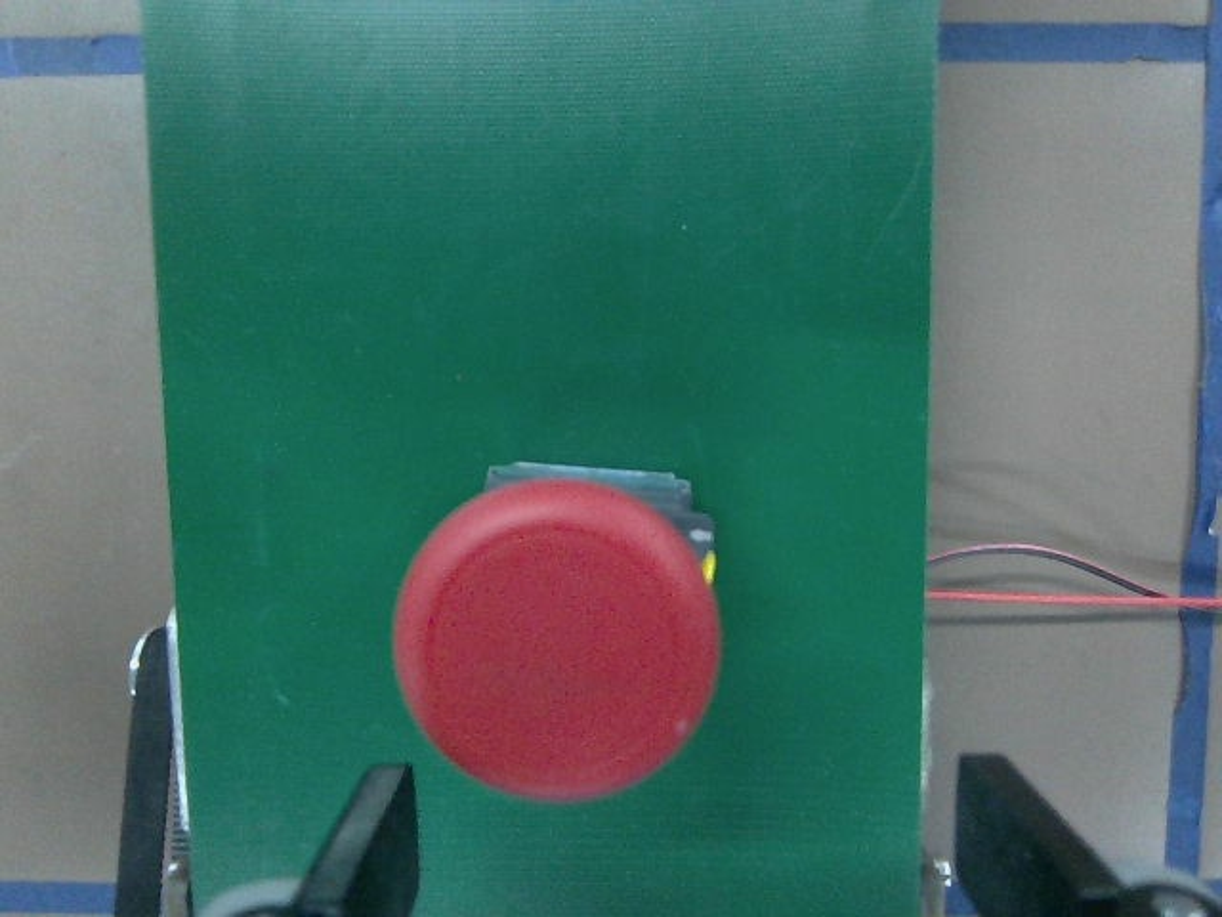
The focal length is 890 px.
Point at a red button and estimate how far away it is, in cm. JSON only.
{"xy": [558, 631], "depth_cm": 13.3}
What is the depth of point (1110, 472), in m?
0.242
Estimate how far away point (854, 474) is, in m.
0.170
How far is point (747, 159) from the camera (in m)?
0.166
